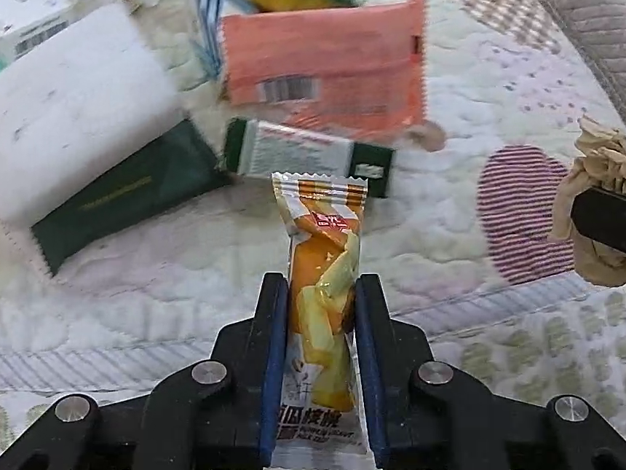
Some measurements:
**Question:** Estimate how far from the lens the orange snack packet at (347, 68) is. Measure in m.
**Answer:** 0.20 m

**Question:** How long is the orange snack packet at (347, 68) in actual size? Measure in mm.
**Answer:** 95 mm

